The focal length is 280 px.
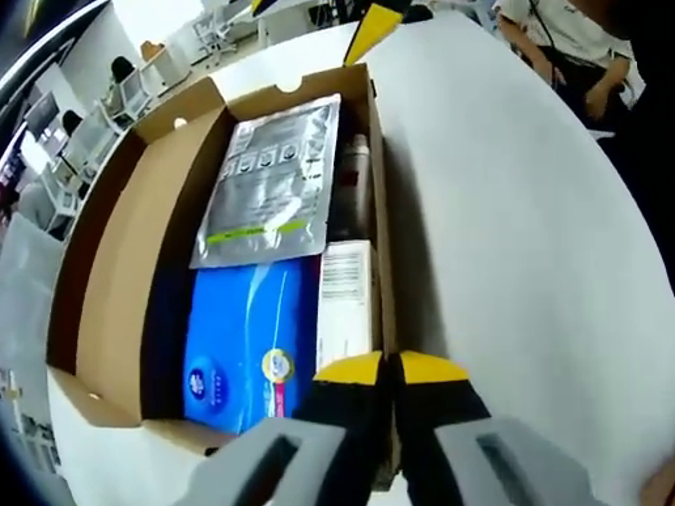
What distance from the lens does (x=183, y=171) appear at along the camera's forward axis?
20.8cm

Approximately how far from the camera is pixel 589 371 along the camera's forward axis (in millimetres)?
123

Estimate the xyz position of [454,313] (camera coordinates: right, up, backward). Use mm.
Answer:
(82, -44, -181)

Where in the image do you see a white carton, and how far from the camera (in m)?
[347,307], 0.139 m

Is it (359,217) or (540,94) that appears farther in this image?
(540,94)

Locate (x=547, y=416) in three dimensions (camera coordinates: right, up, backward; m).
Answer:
(0.137, -0.120, -0.124)

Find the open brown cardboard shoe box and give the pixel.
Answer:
(381, 242)

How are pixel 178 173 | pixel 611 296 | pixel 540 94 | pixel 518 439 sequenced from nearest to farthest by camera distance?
pixel 518 439 → pixel 611 296 → pixel 178 173 → pixel 540 94

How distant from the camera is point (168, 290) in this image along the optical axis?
17.8cm

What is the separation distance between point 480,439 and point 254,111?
0.31 meters

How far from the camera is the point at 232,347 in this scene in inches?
6.25

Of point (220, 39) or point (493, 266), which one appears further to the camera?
point (220, 39)

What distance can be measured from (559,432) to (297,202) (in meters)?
0.25

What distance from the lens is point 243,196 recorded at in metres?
0.21

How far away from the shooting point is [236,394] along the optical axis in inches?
5.71

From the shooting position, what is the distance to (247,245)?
0.18 meters

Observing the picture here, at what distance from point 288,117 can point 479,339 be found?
252mm

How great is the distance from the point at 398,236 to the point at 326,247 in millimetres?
85

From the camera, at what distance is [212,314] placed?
6.83 inches
